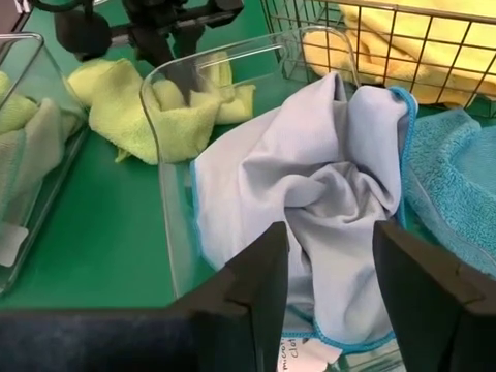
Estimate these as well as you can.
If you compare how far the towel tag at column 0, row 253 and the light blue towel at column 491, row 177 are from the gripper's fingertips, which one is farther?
The towel tag
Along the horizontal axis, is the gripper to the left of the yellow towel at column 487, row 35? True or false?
True
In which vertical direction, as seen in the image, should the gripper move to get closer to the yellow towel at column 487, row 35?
Up
